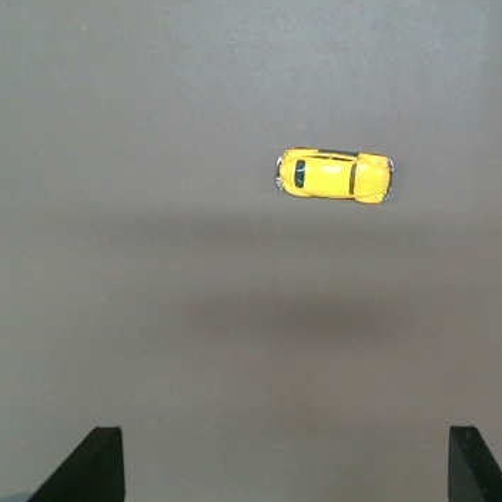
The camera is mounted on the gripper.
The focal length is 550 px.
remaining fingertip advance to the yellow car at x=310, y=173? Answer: 36.1 centimetres.
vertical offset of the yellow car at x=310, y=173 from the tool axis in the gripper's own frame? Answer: 8.4 centimetres up.
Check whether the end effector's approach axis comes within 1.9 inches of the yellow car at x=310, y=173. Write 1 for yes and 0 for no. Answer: 0
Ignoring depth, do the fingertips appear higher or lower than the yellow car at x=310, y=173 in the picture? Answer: Lower.
